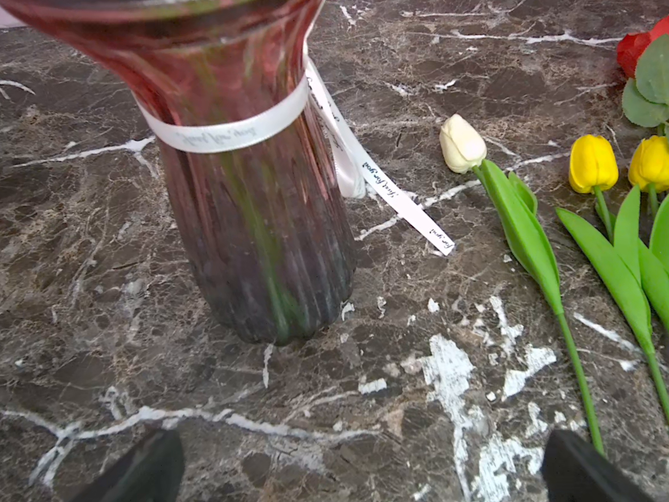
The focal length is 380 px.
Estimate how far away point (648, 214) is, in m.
0.320
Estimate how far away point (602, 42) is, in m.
0.441
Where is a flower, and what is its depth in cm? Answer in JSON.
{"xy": [591, 170], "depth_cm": 30.5}
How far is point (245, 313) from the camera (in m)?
0.212
